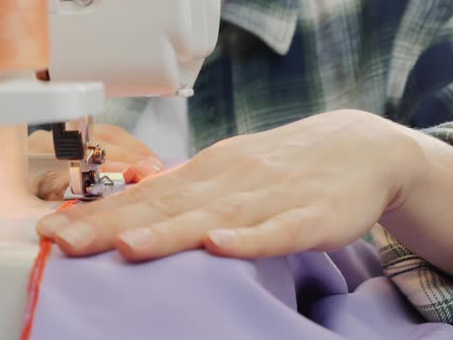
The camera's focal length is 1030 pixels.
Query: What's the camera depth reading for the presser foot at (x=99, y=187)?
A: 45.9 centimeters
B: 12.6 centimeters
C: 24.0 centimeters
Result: A: 45.9 centimeters
